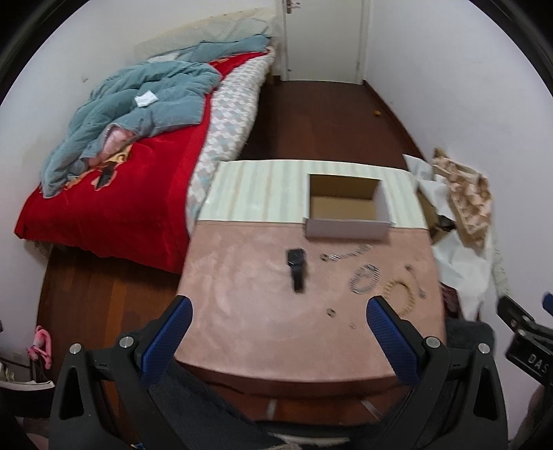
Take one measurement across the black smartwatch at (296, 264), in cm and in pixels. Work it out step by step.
Physical size: about 8.5 cm
Opposite edges: (295, 248), (299, 292)
Size in the image = sqrt((299 - 295)^2 + (292 - 248)^2) = 44 px
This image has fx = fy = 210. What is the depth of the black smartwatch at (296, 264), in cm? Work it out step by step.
Depth = focal length * physical size / size in the image = 210 * 8.5 / 44 = 40.6 cm
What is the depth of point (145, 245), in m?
0.571
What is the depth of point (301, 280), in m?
0.382
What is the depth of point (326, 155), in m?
1.239
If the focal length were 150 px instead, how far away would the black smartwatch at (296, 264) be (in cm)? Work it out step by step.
Depth = focal length * physical size / size in the image = 150 * 8.5 / 44 = 29.0 cm
